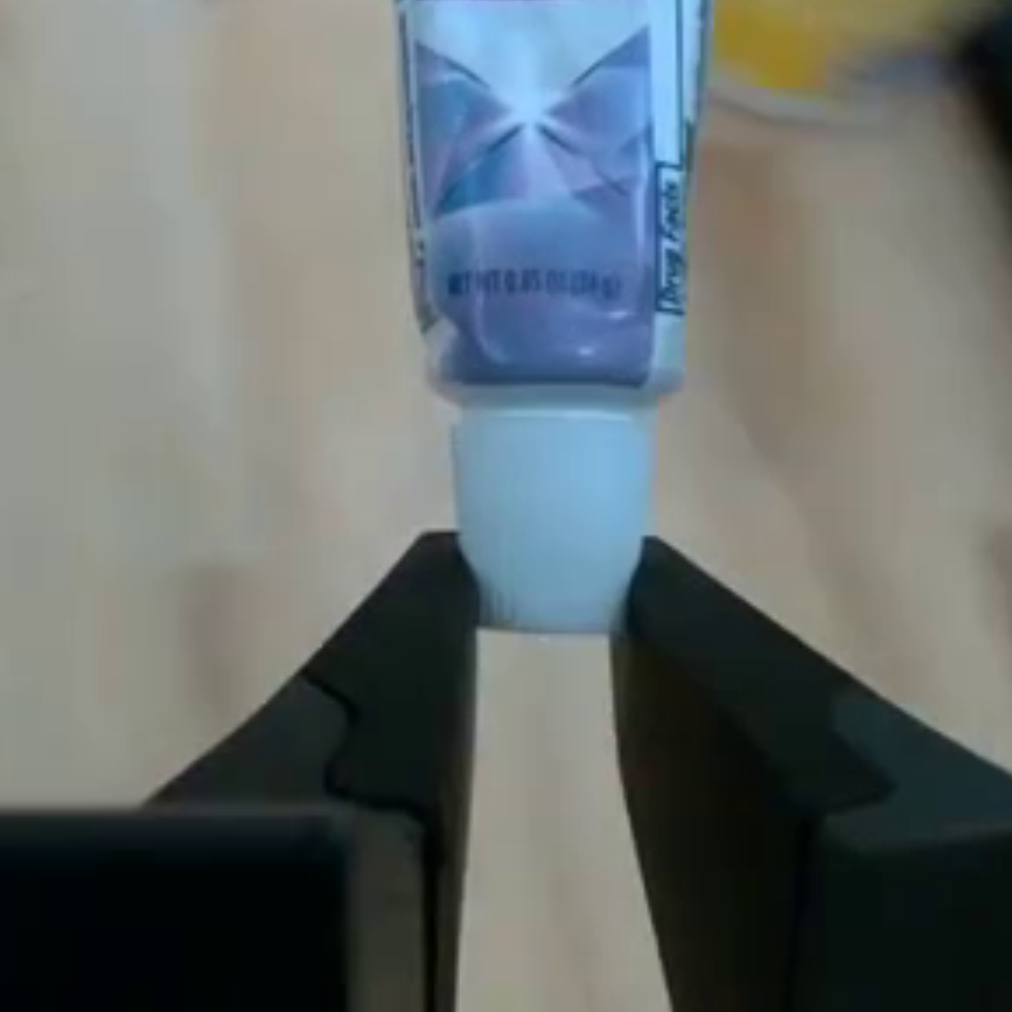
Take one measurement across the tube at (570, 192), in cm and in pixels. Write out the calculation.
True span ≈ 2.2 cm
Endpoints: (407, 192), (688, 192)
Span in the image = 688 - 407 = 281 px
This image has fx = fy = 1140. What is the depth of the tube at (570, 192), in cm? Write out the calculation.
Distance from the camera = focal length * true span / span in the image = 1140 * 2.2 / 281 = 8.9 cm
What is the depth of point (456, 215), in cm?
9.0
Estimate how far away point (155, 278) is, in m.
0.274
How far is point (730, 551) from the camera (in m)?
0.281
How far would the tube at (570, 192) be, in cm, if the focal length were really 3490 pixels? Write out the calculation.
Distance from the camera = focal length * true span / span in the image = 3490 * 2.2 / 281 = 27.3 cm
